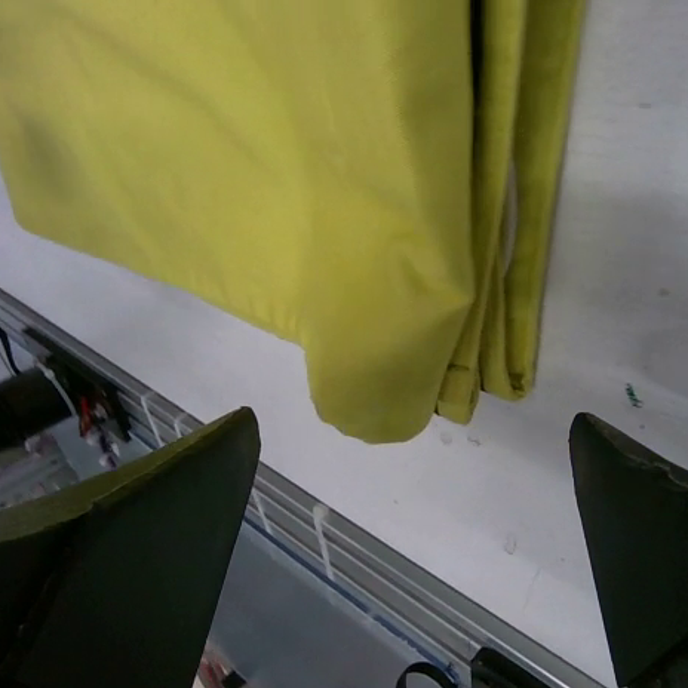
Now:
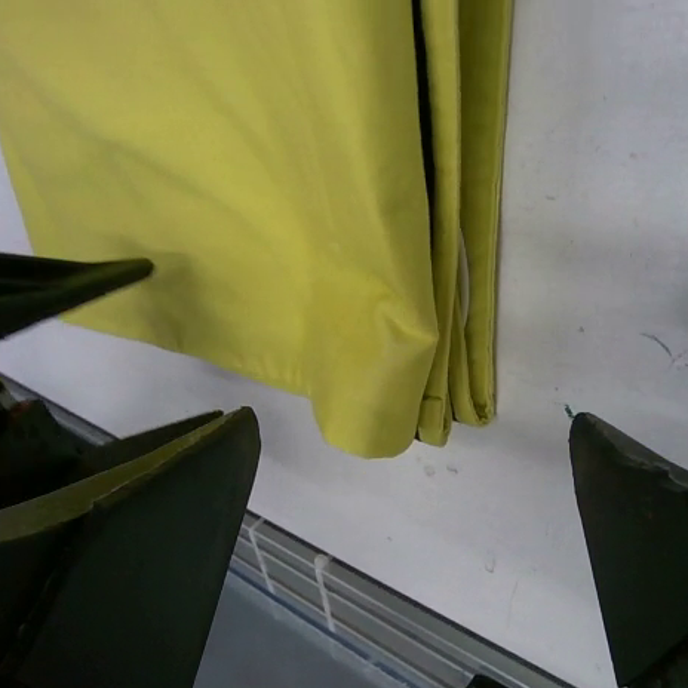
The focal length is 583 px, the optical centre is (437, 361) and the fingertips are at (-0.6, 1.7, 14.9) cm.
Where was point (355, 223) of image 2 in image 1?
[368, 128]
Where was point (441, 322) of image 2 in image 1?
[477, 277]
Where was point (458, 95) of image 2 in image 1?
out of view
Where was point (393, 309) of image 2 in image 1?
[416, 252]
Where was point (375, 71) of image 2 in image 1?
out of view
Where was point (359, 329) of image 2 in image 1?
[370, 273]
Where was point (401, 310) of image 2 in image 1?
[425, 256]
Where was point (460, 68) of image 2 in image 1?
out of view
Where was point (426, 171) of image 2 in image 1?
[472, 52]
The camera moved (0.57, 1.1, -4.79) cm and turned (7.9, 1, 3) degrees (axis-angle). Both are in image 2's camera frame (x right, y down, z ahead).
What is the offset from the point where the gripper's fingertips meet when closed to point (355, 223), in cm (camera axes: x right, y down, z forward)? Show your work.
Match in image 1: (368, 128)
Lens distortion: small
Without the rotation = (368, 128) rotated by (-7.9, -1, -3) degrees = (351, 220)
Parallax in x = 351 - 355 = -4 px, too small to triangulate
Estimated depth ≈ 18.3 cm
Right of the camera = (x - centre x) × depth / focal length = (355 - 437) × 18.3 / 583 = -2.6 cm
Down from the camera = (y - centre y) × depth / focal length = (223 - 361) × 18.3 / 583 = -4.3 cm
Offset = (right, down, depth) - fingertips = (-2.6, -4.3, 18.3) - (-0.6, 1.7, 14.9) = (-2.0, -6.0, 3.4) cm
Would the fingertips close on that exact spot? no
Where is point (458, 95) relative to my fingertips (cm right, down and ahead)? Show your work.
Match in image 1: out of view, so can't triangulate
Estimated depth ≈ 16.8 cm
Right of the camera = (x - centre x) × depth / focal length = (458 - 437) × 16.8 / 583 = 0.6 cm
Down from the camera = (y - centre y) × depth / focal length = (95 - 361) × 16.8 / 583 = -7.7 cm
Offset = (right, down, depth) - fingertips = (0.6, -7.7, 16.8) - (-0.6, 1.7, 14.9) = (1.2, -9.4, 1.9) cm
Would the fingertips close on that exact spot? no
